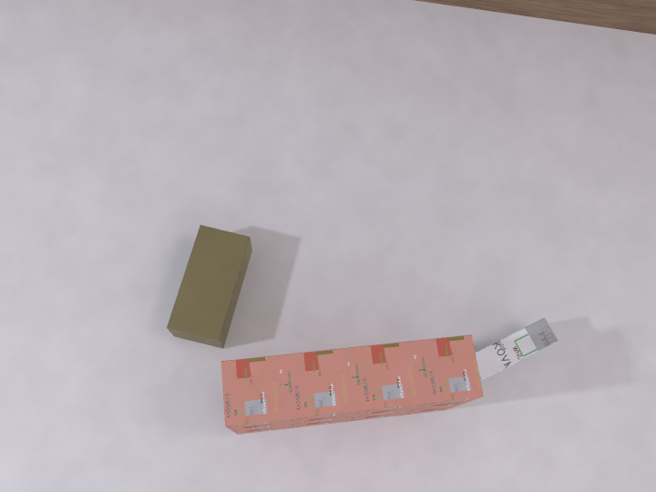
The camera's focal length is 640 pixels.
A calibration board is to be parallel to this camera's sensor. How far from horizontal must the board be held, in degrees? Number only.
19
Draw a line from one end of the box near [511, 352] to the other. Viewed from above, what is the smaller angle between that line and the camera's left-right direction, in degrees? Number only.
26
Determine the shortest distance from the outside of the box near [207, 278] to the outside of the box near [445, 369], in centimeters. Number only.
4
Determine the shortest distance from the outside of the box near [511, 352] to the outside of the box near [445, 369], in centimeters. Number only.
1
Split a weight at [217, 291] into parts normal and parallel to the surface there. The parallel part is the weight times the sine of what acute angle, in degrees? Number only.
0
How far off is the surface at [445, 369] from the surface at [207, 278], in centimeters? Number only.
29
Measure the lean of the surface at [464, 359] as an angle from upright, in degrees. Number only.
90
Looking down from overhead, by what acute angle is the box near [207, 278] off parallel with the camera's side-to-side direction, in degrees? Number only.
77
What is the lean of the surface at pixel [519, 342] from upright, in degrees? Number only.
90
